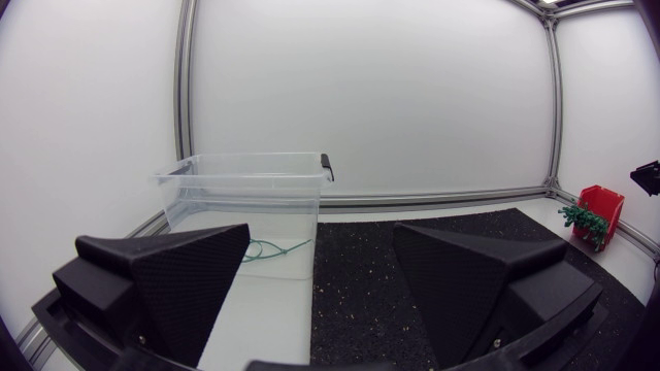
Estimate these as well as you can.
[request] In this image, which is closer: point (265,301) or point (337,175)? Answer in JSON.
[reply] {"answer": "point (265,301)"}
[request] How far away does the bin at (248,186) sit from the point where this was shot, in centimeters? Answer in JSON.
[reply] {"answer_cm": 28.3}
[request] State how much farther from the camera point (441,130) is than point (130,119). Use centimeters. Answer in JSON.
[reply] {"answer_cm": 22.6}
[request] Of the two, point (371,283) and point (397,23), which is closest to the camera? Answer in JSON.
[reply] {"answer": "point (371,283)"}
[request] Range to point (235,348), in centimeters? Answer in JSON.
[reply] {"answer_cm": 19.8}
